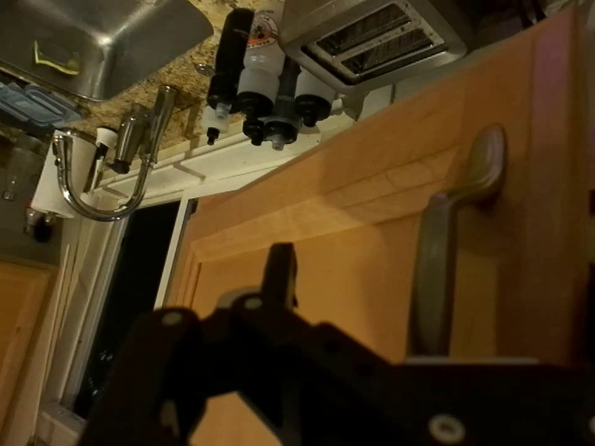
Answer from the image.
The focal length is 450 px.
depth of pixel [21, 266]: 74.3 inches.
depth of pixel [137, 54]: 57.2 inches.
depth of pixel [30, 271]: 75.1 inches.
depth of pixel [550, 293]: 5.0 inches.
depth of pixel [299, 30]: 25.9 inches.
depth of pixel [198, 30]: 44.8 inches.
